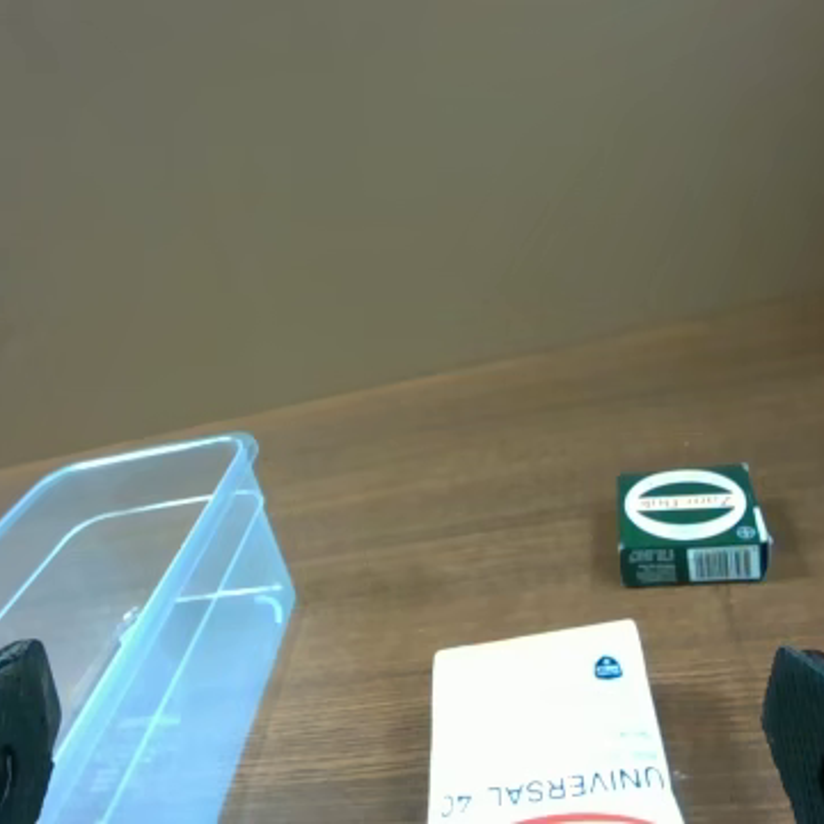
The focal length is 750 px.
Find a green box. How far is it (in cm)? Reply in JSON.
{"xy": [694, 529], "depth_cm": 34.5}
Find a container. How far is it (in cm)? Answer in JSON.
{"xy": [129, 571], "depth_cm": 42.1}
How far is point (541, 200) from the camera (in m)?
0.557
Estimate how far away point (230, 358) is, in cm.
63.8
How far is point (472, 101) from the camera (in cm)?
52.7
